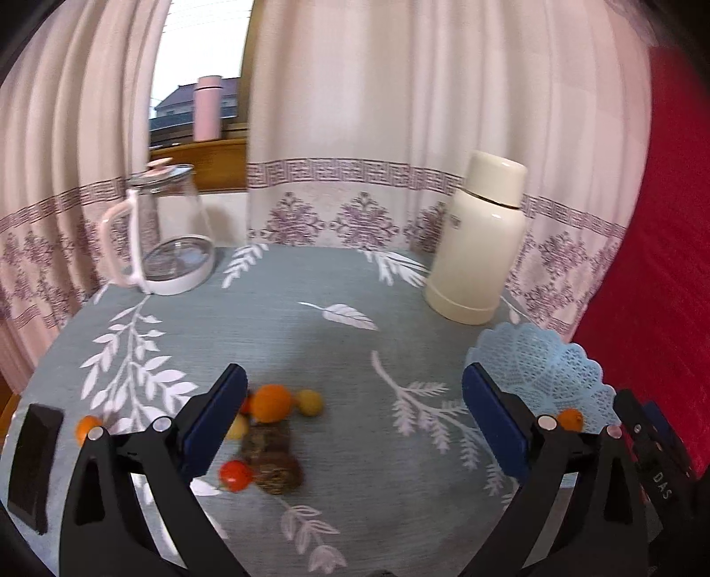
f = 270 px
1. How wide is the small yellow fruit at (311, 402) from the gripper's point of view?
2.7 cm
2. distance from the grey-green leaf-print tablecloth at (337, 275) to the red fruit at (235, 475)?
34.2 cm
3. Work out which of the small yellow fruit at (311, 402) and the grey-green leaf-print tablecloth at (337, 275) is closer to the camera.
The small yellow fruit
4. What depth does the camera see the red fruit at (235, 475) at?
16.0 cm
